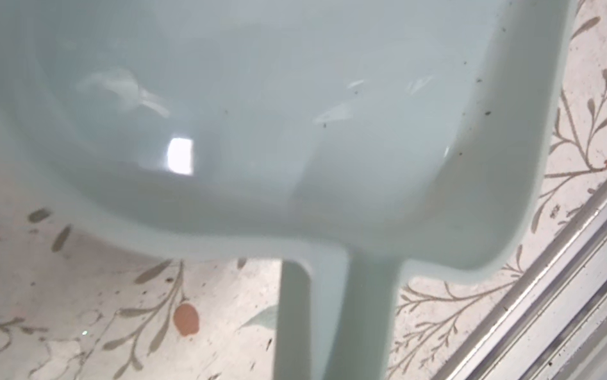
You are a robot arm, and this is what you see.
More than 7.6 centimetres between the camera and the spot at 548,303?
Yes
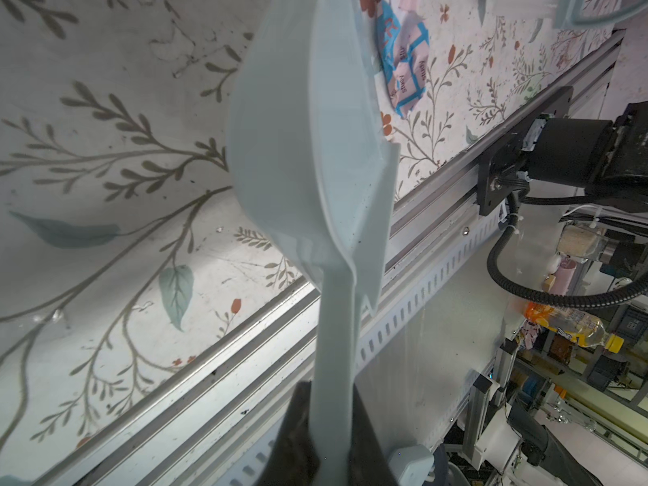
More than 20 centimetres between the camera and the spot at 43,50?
No
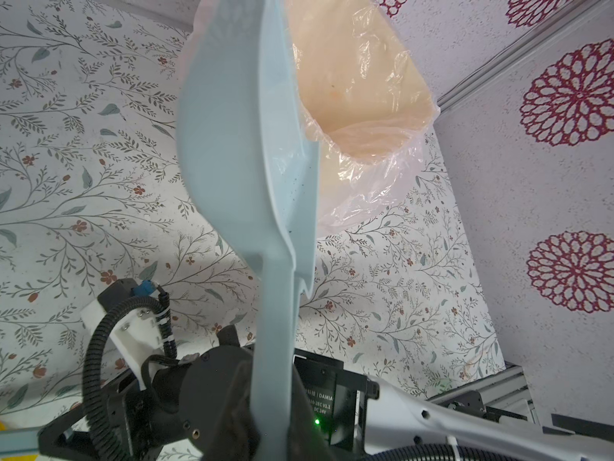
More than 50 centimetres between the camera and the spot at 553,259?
Yes
